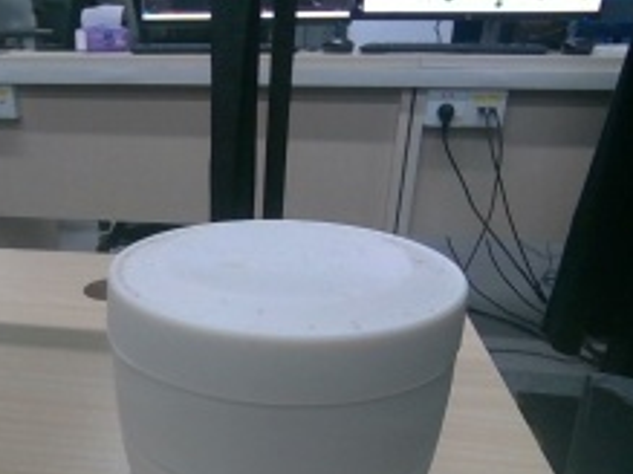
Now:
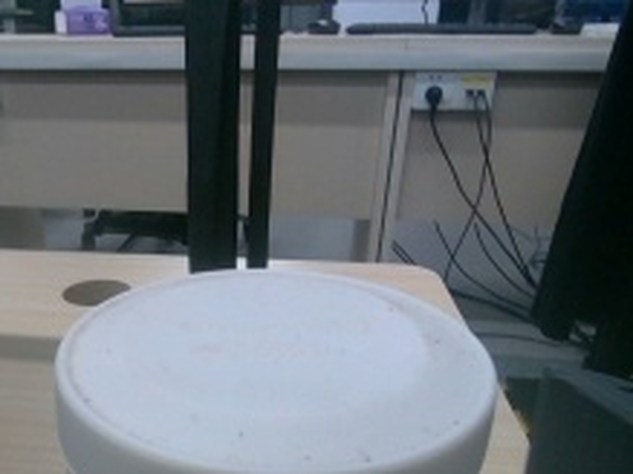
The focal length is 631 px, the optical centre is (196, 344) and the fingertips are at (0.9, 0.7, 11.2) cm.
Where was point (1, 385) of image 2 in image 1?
[24, 369]
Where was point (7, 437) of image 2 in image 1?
[30, 415]
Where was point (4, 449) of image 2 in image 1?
[27, 425]
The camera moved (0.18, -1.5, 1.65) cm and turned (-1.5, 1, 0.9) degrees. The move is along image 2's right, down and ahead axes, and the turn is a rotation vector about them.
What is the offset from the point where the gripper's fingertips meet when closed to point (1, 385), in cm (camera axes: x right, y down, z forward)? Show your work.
Match in image 1: (24, 369)
Lens distortion: small
With the camera's turn undone = (24, 369) rotated by (1.5, -1, -0.9) degrees = (13, 355)
Disparity in y = 355 - 385 = -30 px
Pixels from centre = 355 - 344 = 11 px
Depth = (focal length * move down - pixels from centre * move ahead) / disparity = (631 * (-1.5) - 11 * 1.65) / (-30) = (-946.5 - 18.15) / (-30) = -964.65 / (-30) = 32.2 cm
Right of the camera = (x - centre x) * depth / focal length = (1 - 196) * 32.2 / 631 = -10.0 cm
Down from the camera = (y - centre y) * depth / focal length = (385 - 344) * 32.2 / 631 = 2.1 cm
From the fingertips = (right, down, depth) - fingertips = (-10.0, 2.1, 32.2) - (0.9, 0.7, 11.2) = (-10.9, 1.4, 21.0) cm
Between the fingers? no
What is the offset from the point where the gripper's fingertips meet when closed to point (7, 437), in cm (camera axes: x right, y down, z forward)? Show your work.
Match in image 1: (30, 415)
Lens distortion: small
With the camera's turn undone = (30, 415) rotated by (1.5, -1, -0.9) degrees = (20, 401)
Disparity in y = 401 - 437 = -36 px
Pixels from centre = 401 - 344 = 57 px
Depth = (focal length * move down - pixels from centre * move ahead) / disparity = (631 * (-1.5) - 57 * 1.65) / (-36) = (-946.5 - 94.05) / (-36) = -1040.55 / (-36) = 28.9 cm
Right of the camera = (x - centre x) * depth / focal length = (7 - 196) * 28.9 / 631 = -8.7 cm
Down from the camera = (y - centre y) * depth / focal length = (437 - 344) * 28.9 / 631 = 4.3 cm
From the fingertips = (right, down, depth) - fingertips = (-8.7, 4.3, 28.9) - (0.9, 0.7, 11.2) = (-9.6, 3.6, 17.7) cm
Between the fingers? no
